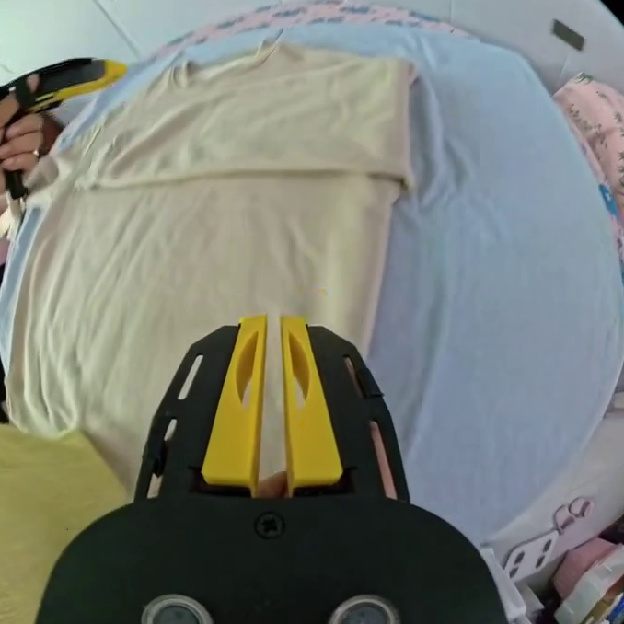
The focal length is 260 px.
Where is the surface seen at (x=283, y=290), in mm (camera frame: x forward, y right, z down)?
(216, -24, -19)

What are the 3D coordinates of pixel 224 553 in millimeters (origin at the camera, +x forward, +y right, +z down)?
(34, -15, 47)

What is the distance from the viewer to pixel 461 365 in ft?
0.638

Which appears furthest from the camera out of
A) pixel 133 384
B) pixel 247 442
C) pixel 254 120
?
pixel 254 120

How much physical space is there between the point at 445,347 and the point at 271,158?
24.5cm

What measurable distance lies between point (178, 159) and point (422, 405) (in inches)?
14.57

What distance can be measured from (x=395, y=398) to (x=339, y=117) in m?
0.289

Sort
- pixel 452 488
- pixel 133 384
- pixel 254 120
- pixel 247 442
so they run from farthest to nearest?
pixel 254 120 > pixel 133 384 > pixel 452 488 > pixel 247 442

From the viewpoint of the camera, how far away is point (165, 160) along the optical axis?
10.21 inches

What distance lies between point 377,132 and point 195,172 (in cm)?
19.9

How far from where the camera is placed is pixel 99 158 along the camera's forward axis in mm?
281

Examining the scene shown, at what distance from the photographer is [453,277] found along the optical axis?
0.209 meters

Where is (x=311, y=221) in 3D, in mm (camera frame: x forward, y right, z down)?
(227, 1, -83)

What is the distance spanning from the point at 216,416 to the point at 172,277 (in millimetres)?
209

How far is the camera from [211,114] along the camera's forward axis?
0.276m

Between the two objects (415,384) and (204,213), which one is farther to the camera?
(204,213)

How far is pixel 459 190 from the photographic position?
22.4 cm

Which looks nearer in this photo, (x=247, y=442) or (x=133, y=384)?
(x=247, y=442)

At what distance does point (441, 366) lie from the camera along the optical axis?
19.6 centimetres

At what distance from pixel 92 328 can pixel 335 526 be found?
0.331 metres

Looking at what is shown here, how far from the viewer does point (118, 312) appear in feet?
0.763

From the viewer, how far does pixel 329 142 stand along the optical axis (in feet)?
0.770
